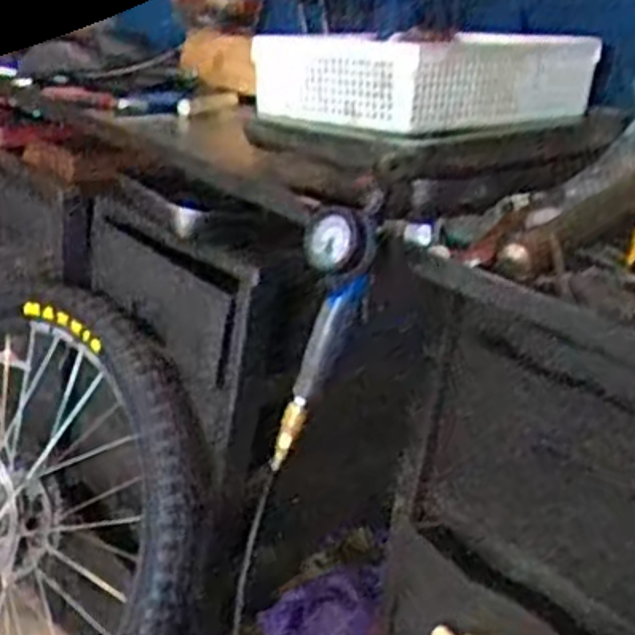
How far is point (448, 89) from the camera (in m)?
1.095
